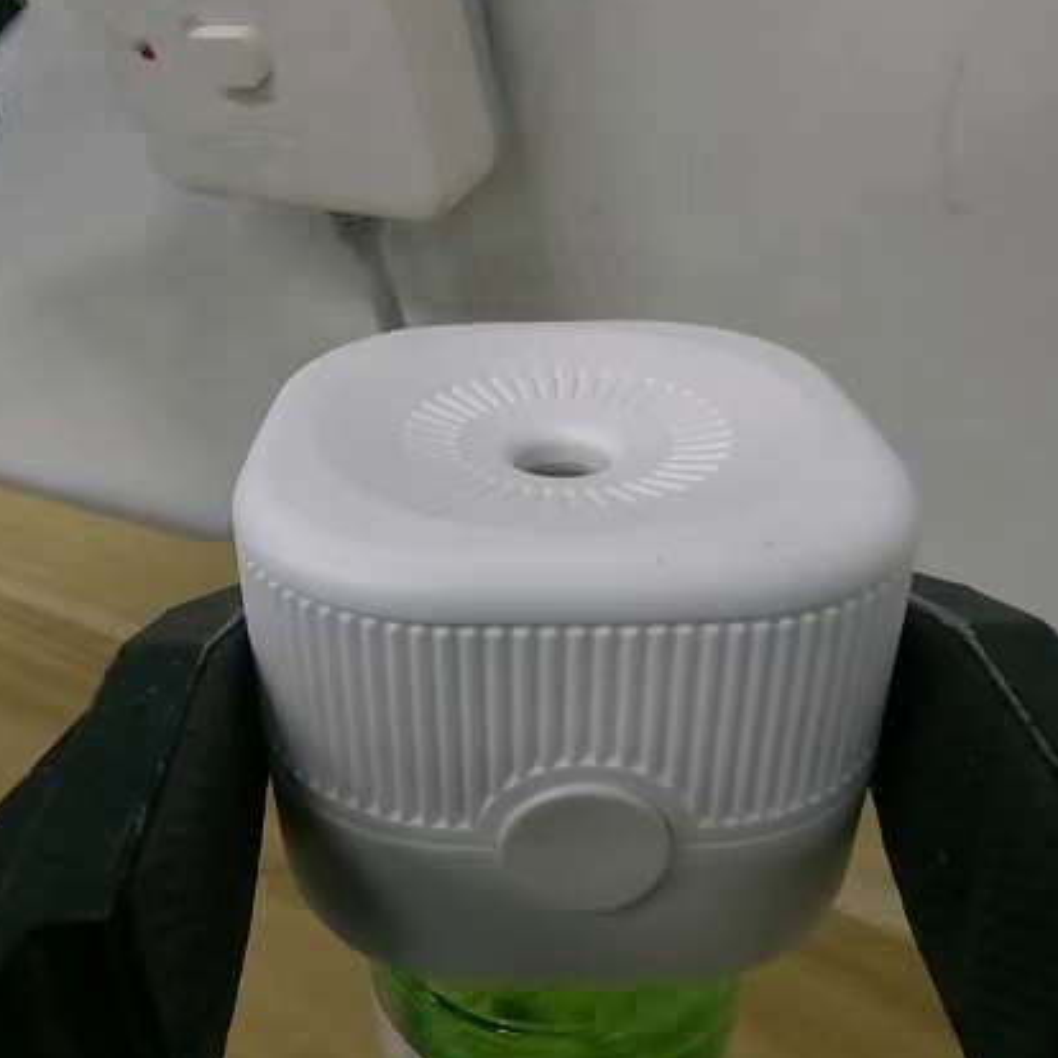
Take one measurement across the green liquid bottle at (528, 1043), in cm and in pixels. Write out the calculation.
Physical size ≈ 3.4 cm
Edges: (382, 1038), (724, 1050)
Size in pixels = √((724 − 382)² + (1050 − 1038)²) = 342 px
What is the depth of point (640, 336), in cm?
11.0
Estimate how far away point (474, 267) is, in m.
0.256
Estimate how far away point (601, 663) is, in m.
0.067
